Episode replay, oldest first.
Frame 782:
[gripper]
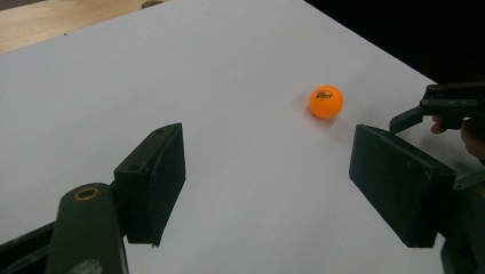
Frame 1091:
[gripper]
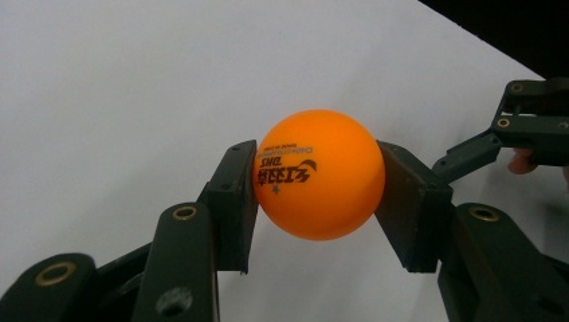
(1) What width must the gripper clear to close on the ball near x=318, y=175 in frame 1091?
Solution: Around 0.039 m.
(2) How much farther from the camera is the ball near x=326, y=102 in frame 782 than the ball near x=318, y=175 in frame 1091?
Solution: 0.210 m.
